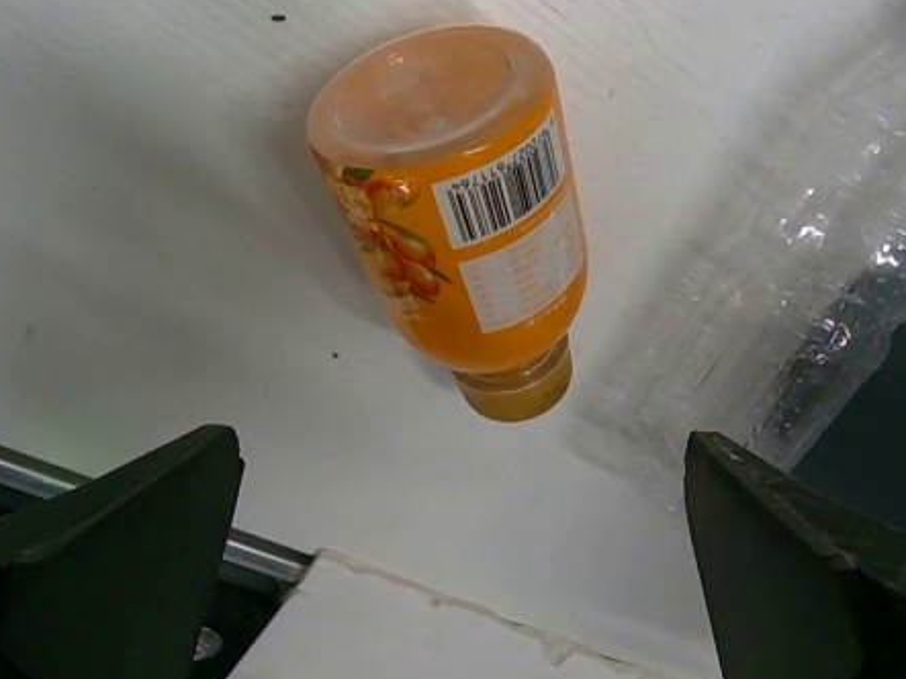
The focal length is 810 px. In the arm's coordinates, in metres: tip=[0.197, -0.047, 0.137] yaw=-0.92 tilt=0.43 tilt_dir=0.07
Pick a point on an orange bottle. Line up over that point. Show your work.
Orange bottle: at (450, 217)
Going straight down, the gripper lands at: (402, 293)
Offset right in the picture ≈ 0.010 m
Offset up in the picture ≈ 0.025 m
Picture right, in the arm's axes = (cos(yaw), sin(yaw)) = (cos(-0.92), sin(-0.92)) = (0.606, -0.796)
Picture up, in the arm's axes = (-sin(yaw), cos(yaw)) = (0.796, 0.606)
Move = offset right * picture right + offset up * picture up = 0.010 * (0.606, -0.796) + 0.025 * (0.796, 0.606) = (0.026, 0.007) m
Goal = tip + move = (0.197, -0.047) + (0.026, 0.007) = (0.223, -0.040) m
Length of the move = sqrt(0.026^2 + 0.007^2) = 0.027 m
Lined up before moving (within 0.02 m)? 0.027 >= 0.02, so no
